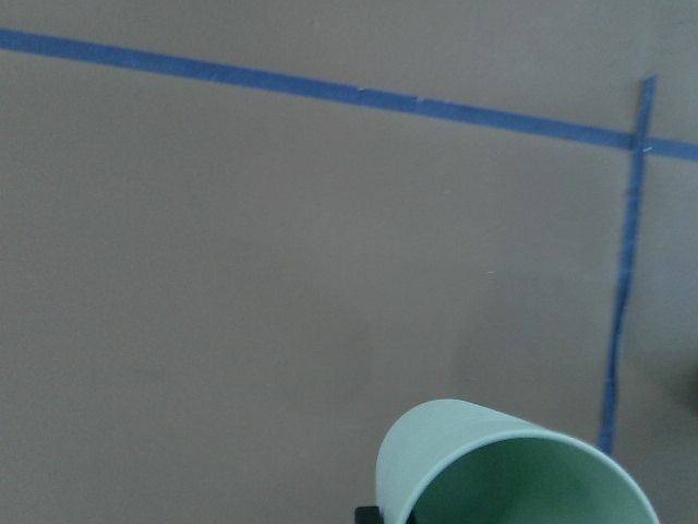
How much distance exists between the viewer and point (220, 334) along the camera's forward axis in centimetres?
25.8

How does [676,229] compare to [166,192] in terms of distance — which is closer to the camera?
[166,192]

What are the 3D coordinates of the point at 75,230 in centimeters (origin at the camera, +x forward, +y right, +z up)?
(24.8, -13.4, 1.7)

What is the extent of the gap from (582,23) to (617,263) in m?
0.138

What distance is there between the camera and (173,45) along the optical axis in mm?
255

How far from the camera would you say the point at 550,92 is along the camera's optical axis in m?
0.285

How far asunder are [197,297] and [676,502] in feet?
0.972

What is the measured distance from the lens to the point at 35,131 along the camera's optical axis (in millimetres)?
245

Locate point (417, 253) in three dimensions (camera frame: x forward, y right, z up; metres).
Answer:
(0.273, 0.036, 0.006)

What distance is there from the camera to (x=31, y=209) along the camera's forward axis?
245 mm

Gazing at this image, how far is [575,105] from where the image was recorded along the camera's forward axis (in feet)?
0.943

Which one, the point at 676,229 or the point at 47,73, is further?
the point at 676,229

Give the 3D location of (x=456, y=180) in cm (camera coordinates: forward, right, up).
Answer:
(27.7, 5.8, 4.6)

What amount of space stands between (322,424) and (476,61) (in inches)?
8.35

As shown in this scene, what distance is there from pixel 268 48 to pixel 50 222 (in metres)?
0.139

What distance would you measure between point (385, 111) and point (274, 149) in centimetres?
6.3

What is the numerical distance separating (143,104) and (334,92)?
96 mm

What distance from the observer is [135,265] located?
9.91 inches

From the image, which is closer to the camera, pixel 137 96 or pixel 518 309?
pixel 137 96

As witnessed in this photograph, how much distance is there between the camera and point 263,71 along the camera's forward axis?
0.859ft

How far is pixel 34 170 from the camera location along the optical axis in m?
0.245
